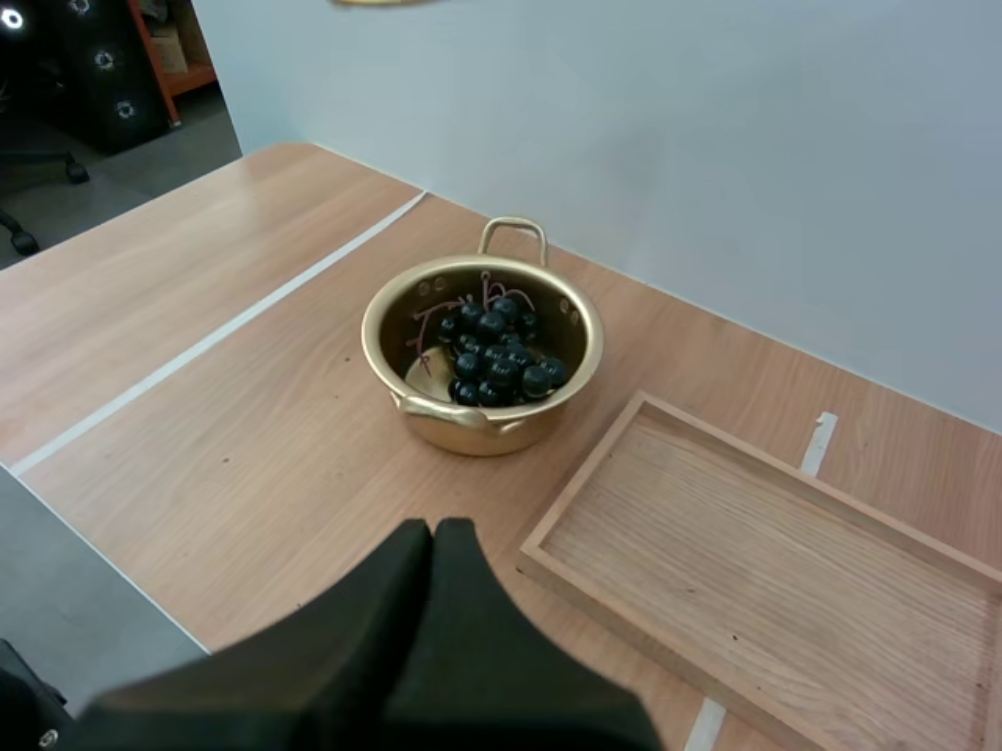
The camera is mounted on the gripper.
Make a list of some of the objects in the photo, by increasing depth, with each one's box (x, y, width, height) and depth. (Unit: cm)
wooden tray: [520, 394, 482, 357]; 35.4 cm
gold metal pot: [362, 217, 242, 240]; 45.2 cm
black office chair: [0, 150, 89, 107]; 164.9 cm
cardboard box: [150, 23, 38, 51]; 208.0 cm
orange shelf: [164, 63, 52, 34]; 220.4 cm

